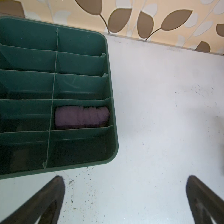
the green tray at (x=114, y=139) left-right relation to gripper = left
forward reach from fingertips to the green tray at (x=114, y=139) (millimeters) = 129
